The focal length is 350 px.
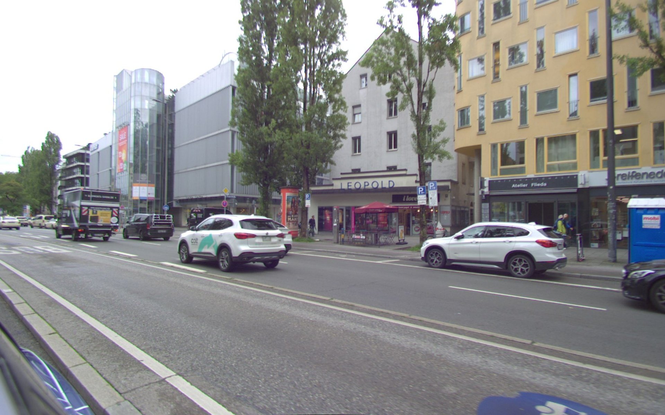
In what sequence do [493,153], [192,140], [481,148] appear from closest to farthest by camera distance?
[493,153] → [481,148] → [192,140]

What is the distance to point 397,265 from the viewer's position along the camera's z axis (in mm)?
12744

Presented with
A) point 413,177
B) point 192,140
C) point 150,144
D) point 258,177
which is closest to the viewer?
point 258,177

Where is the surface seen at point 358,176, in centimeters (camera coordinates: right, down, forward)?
(293, -266, 3225)

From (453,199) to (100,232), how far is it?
1012 inches

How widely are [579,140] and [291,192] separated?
1812 centimetres

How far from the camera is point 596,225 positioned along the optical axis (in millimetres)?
18343

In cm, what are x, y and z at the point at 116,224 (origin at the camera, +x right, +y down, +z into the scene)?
(-1325, 111, 2176)

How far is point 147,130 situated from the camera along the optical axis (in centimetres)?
5151

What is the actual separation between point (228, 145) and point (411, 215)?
23843 mm

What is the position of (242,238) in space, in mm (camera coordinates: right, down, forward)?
(-2291, 852, 9387)

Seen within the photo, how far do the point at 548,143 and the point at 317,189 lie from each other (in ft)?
65.9

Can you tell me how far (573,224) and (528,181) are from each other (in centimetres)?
321

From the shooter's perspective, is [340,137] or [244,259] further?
[340,137]

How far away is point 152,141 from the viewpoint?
2046 inches

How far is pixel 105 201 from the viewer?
21.3 metres

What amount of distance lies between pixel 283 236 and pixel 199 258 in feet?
11.0

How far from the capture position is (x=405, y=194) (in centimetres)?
3006

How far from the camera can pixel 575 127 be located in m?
18.6

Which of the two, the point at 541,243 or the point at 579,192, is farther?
the point at 579,192

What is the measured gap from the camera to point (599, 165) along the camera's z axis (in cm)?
1788

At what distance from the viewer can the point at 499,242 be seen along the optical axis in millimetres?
10443

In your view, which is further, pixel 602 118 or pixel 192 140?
pixel 192 140
